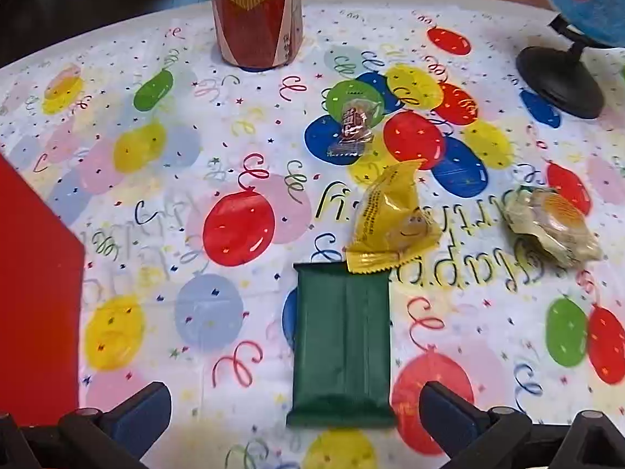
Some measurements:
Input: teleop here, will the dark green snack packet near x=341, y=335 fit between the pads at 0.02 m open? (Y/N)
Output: N
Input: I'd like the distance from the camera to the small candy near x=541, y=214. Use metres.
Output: The depth is 0.202 m.
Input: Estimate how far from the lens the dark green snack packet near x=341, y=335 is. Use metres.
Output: It's about 0.201 m away.
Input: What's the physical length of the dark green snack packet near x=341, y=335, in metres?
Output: Probably 0.085 m.
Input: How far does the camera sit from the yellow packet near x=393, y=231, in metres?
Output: 0.202 m from the camera.
